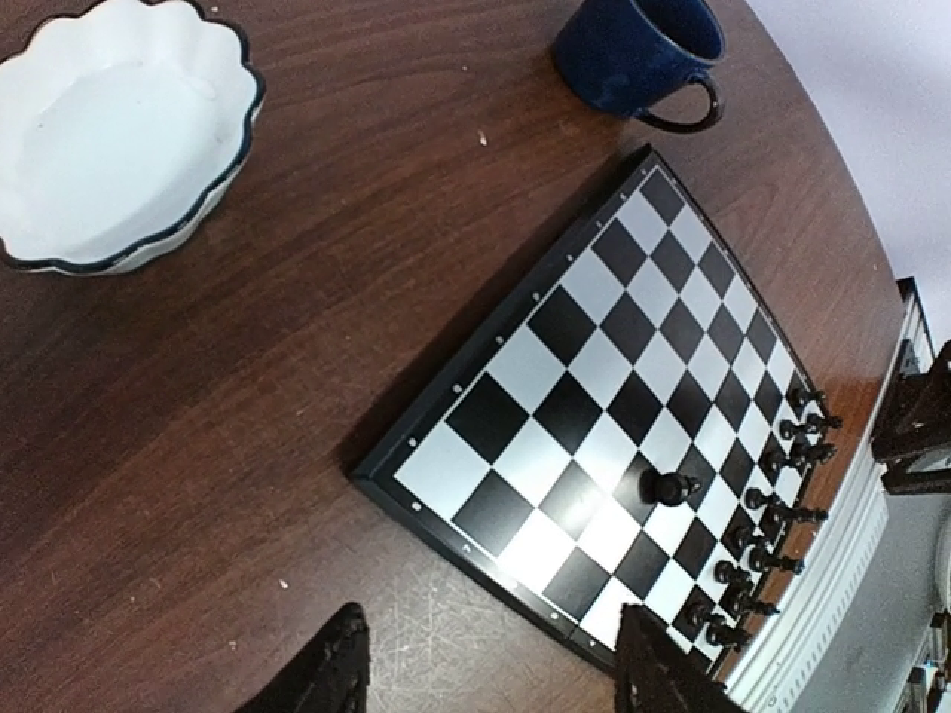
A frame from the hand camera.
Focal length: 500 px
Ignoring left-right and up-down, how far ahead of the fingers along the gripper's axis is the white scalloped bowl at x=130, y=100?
0.149 m
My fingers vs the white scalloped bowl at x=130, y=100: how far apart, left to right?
left by 0.177 m
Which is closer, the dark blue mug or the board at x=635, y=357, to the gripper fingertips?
the board
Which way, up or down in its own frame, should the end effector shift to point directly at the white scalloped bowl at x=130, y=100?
up
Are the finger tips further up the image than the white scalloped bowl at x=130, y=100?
no
